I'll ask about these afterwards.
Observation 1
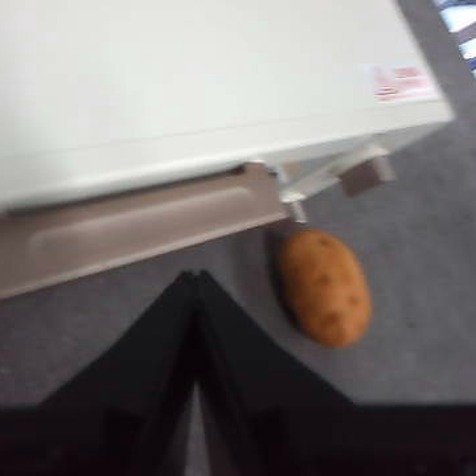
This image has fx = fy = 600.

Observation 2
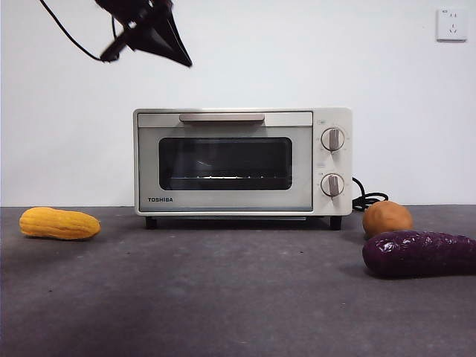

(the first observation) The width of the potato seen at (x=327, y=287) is 66 millimeters.
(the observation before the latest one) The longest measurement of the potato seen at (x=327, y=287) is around 93 millimeters.
